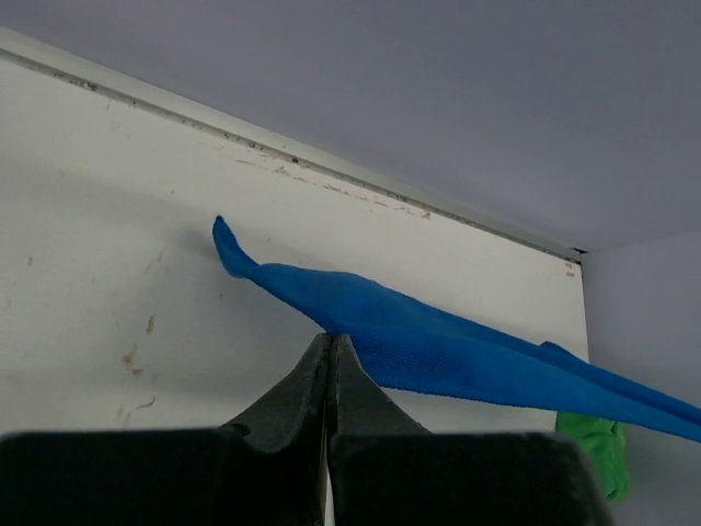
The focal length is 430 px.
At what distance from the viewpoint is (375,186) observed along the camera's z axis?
565 millimetres

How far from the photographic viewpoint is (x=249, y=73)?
15.55 inches

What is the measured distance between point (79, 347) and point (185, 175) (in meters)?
0.18

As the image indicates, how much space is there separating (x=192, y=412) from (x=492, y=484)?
0.40 meters

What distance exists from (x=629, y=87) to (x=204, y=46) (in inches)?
15.05

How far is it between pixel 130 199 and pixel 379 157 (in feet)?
0.94

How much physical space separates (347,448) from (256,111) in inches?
18.38

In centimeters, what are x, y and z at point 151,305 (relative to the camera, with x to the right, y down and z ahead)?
(-18.3, 3.4, 37.7)

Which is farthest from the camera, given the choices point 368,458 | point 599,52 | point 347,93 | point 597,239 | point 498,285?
point 597,239

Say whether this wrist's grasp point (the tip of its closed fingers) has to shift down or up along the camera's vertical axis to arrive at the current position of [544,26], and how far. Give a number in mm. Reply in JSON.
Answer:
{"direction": "up", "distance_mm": 209}

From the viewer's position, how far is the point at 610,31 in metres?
0.33

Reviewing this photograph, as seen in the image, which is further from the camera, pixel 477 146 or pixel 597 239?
pixel 597 239

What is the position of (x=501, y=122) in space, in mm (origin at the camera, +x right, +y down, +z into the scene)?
(152, -153, 449)

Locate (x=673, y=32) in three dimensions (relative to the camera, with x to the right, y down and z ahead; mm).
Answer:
(242, -179, 324)

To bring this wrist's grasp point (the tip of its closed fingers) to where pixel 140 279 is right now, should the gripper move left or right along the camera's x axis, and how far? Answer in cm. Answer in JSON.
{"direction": "left", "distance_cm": 18.4}

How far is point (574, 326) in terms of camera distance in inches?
32.06

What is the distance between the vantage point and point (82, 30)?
0.35 meters

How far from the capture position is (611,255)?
2.885ft

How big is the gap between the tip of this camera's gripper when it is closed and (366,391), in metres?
0.06

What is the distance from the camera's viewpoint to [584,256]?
0.93 m

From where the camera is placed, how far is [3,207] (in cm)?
32.6

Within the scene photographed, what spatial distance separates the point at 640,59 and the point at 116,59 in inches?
17.97

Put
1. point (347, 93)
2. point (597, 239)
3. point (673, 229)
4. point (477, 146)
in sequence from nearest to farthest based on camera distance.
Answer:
point (347, 93), point (477, 146), point (673, 229), point (597, 239)

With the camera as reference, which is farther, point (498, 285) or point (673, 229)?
point (673, 229)

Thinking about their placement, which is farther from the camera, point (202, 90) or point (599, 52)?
point (202, 90)

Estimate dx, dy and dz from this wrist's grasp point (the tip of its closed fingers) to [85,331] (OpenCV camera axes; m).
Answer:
(-0.213, 0.028, 0.196)

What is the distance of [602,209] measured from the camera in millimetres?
666
